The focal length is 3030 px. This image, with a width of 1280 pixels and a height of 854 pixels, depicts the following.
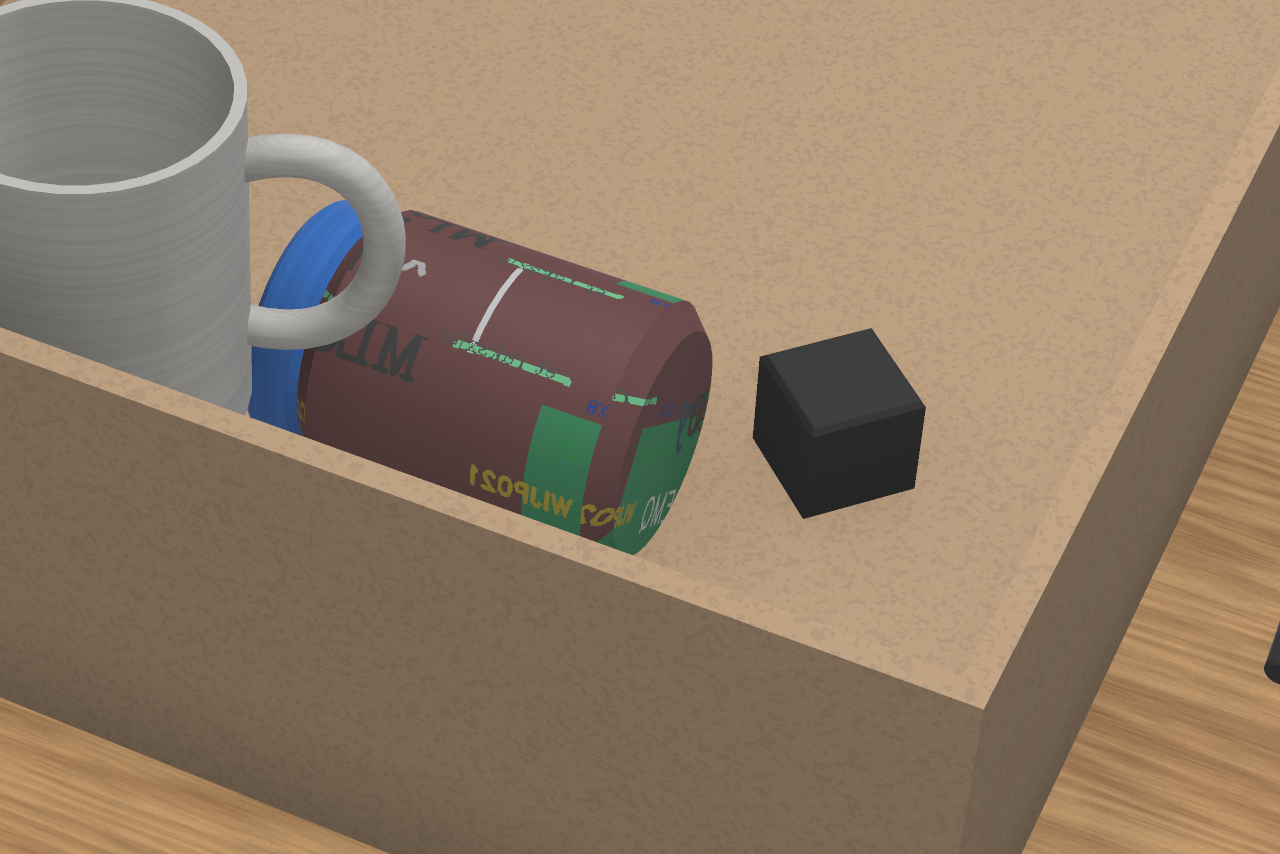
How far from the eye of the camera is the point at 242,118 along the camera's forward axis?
67.9cm

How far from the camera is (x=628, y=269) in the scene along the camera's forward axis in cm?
85.1

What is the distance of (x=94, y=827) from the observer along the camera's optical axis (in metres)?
0.706

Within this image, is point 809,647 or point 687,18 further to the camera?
point 687,18

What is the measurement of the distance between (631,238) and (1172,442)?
0.197 meters

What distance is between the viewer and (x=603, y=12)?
3.080 ft

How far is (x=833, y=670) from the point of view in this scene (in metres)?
0.595

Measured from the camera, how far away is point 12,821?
70.6cm

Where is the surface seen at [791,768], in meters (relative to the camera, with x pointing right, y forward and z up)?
(0.031, 0.620, -0.070)

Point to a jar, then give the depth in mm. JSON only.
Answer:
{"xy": [496, 376], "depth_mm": 726}

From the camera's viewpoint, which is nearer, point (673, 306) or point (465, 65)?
point (673, 306)

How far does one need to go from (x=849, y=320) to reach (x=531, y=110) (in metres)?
0.128

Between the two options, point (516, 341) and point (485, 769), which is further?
point (516, 341)

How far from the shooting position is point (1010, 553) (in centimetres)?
77.7

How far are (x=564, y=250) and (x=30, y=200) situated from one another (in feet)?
0.751

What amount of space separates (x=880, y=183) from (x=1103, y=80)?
3.49 inches

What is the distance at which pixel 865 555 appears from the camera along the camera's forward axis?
2.540 feet

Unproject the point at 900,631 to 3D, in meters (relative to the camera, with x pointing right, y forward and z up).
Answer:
(0.065, 0.756, -0.051)
